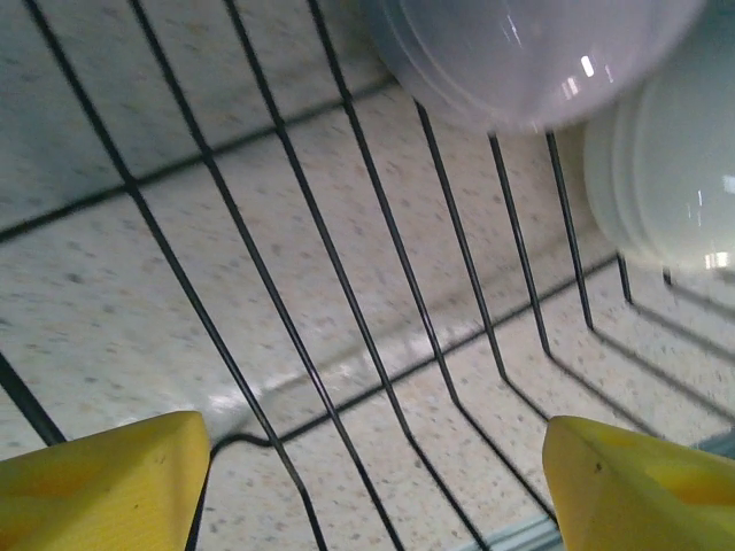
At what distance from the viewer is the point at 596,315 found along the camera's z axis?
0.796ft

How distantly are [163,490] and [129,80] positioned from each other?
137 mm

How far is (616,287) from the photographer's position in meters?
0.24

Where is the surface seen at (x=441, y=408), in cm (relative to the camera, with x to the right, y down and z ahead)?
(3.7, 6.7, 22.4)

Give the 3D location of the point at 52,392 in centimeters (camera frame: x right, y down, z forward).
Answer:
(-11.9, 4.4, 16.6)

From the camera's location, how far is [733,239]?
13.6 cm

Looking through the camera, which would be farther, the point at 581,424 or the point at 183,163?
the point at 183,163

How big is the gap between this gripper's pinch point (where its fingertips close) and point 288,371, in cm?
10.7

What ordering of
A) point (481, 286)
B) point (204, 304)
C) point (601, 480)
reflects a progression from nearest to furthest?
point (601, 480), point (204, 304), point (481, 286)

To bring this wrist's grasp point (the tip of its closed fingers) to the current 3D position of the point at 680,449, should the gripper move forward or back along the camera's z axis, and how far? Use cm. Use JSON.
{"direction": "back", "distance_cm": 2.0}

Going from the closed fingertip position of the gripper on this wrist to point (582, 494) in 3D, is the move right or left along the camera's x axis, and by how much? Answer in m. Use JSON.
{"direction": "right", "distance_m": 0.036}

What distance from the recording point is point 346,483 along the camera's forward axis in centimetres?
21.6

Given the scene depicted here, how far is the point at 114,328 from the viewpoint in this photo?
0.553 feet

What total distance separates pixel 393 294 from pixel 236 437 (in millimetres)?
93

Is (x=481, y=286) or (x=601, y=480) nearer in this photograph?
(x=601, y=480)

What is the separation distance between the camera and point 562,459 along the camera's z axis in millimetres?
85

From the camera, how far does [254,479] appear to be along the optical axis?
0.20m

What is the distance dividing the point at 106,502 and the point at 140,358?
0.408ft

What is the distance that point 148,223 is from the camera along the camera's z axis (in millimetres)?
164

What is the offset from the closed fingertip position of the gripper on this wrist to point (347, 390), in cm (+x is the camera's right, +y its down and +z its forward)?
(-1.0, 1.9, 11.2)

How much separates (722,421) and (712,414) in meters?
0.01

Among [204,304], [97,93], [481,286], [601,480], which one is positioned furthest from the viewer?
[481,286]

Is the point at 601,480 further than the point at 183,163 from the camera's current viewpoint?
No

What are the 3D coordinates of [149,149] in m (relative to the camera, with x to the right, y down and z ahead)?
(-0.078, -0.045, 0.159)

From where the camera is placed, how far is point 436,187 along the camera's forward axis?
19.7cm

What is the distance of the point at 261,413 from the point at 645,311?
0.715 ft

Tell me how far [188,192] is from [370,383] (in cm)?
11.4
